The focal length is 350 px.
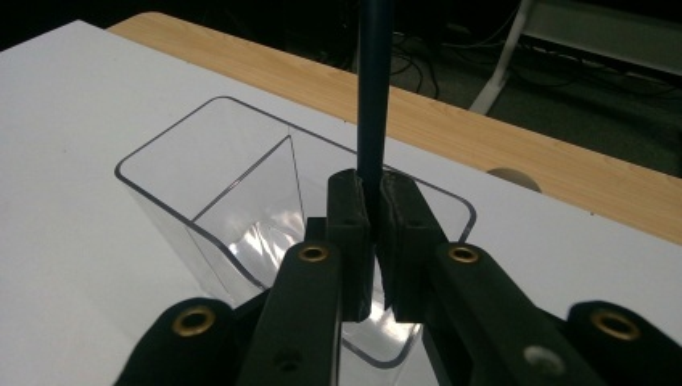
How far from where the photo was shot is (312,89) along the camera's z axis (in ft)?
1.252

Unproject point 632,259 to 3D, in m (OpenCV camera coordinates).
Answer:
(0.186, 0.043, 0.220)

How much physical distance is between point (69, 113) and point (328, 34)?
149.7cm

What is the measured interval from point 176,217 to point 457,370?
10.0 cm

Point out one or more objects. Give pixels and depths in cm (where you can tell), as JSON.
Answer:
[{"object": "pencil", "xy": [373, 89]}, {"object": "organizer", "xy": [243, 193], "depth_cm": 14.5}]

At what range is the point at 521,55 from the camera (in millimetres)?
1739

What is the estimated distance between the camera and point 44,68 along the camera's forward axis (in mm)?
373

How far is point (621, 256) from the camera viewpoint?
0.729 feet

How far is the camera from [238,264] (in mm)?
119

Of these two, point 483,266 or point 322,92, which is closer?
point 483,266

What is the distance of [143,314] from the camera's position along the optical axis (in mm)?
203

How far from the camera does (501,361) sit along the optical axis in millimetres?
46

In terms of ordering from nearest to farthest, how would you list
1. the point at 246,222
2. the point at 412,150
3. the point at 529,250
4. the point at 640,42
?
the point at 246,222
the point at 529,250
the point at 412,150
the point at 640,42

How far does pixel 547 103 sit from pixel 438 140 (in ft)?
4.784

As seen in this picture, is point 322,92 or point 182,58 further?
point 182,58

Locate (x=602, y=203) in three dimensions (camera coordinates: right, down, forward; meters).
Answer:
(0.211, 0.009, 0.279)

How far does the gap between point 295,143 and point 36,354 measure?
185mm

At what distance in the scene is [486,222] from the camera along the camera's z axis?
24.0 centimetres
